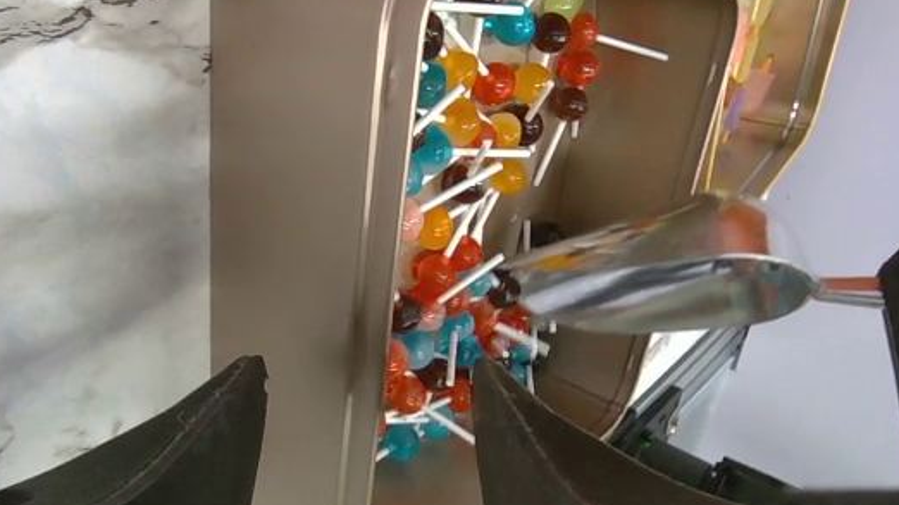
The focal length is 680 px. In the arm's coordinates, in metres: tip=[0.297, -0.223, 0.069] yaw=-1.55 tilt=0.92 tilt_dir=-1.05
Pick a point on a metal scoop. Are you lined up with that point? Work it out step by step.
Metal scoop: at (669, 274)
Spot straight below the gripper: (247, 313)
Gap right in the picture ≈ 0.103 m
Gap up in the picture ≈ -0.005 m, ignoring height (the point only appears above the landing spot because of the viewpoint)
Picture right, in the arm's axes = (cos(yaw), sin(yaw)) = (cos(-1.55), sin(-1.55)) = (0.021, -1.000)
Picture up, in the arm's axes = (-sin(yaw), cos(yaw)) = (1.000, 0.021)
Move = gap right × picture right + gap up × picture up = 0.103 × (0.021, -1.000) + (-0.005) × (1.000, 0.021) = (-0.003, -0.103) m
New position = tip + move = (0.297, -0.223) + (-0.003, -0.103) = (0.294, -0.326) m
Length of the move = √((-0.003)² + (-0.103)²) = 0.103 m
Lined up (within 0.02 m)? 0.103 ≥ 0.02, so no
